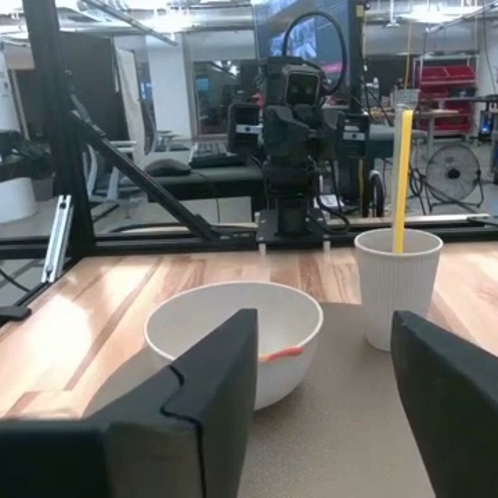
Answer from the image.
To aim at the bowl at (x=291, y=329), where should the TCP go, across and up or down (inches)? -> left: 0.1 inches and down: 6.0 inches
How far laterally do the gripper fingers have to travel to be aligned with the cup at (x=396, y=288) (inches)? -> right: 3.6 inches
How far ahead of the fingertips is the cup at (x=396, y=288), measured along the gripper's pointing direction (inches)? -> 10.8 inches
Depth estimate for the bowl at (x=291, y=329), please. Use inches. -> 16.0 inches
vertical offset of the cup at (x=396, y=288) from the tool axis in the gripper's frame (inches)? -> down: 4.7 inches
